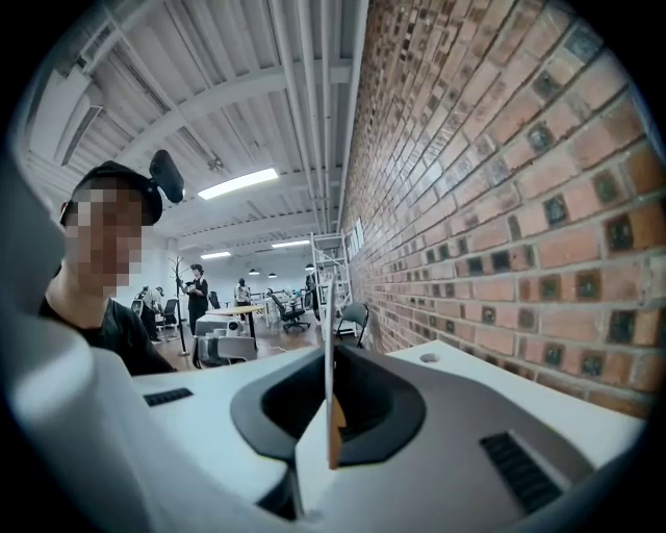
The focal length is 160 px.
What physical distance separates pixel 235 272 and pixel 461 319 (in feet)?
16.66

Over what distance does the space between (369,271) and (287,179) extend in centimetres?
214.3

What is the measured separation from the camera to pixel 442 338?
451 millimetres

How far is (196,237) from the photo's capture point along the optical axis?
376.8 centimetres

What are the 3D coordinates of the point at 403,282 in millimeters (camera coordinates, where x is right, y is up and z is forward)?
(357, -94, 749)

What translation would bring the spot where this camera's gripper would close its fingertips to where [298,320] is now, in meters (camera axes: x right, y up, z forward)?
(-0.834, -1.326, 3.574)

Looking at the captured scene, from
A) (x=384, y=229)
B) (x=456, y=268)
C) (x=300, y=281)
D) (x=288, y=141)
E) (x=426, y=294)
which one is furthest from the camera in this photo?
(x=300, y=281)

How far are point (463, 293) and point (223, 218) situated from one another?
4.51 metres

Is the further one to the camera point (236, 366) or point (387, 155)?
point (387, 155)

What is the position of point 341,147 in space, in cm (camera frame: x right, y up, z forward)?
(13.7, 170.0, 197.6)

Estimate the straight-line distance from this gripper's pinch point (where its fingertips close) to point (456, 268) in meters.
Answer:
0.46

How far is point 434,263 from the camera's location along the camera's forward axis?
0.49m

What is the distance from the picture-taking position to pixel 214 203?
2.55 metres

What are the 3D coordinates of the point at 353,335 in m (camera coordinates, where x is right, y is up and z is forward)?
(0.363, -1.249, 2.575)

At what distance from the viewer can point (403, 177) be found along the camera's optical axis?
0.60 m

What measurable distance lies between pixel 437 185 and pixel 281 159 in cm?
243.7

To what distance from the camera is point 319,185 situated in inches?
91.69

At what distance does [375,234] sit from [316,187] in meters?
1.82

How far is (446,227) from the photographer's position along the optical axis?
406mm

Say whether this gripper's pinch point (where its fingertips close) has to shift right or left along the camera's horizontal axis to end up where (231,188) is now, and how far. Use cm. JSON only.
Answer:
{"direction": "left", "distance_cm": 132.5}

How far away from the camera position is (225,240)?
4051 millimetres

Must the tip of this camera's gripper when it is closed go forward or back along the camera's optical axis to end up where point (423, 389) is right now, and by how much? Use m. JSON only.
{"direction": "back", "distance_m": 0.058}

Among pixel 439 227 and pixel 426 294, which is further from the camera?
pixel 426 294

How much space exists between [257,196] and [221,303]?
366.0 centimetres

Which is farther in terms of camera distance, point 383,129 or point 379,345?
point 379,345

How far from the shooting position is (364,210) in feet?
4.30

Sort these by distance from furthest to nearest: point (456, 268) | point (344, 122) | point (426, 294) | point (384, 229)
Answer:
point (344, 122) > point (384, 229) > point (426, 294) > point (456, 268)
